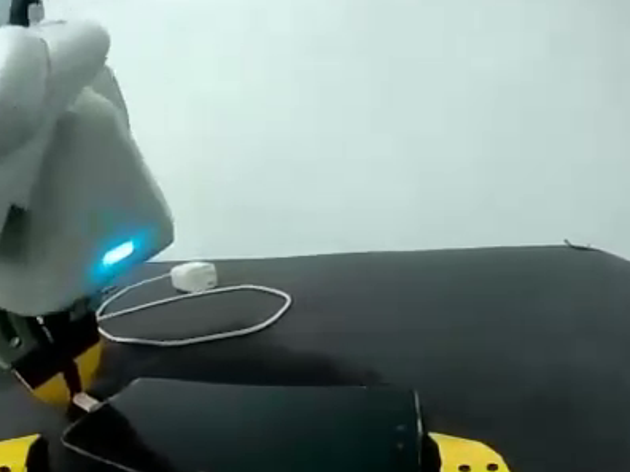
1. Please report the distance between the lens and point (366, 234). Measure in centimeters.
51.1
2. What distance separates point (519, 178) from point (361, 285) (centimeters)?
28.6
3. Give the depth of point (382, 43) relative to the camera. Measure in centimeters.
44.2
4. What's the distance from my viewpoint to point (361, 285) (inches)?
13.6
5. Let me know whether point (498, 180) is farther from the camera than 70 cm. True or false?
false
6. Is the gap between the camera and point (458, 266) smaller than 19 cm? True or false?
false
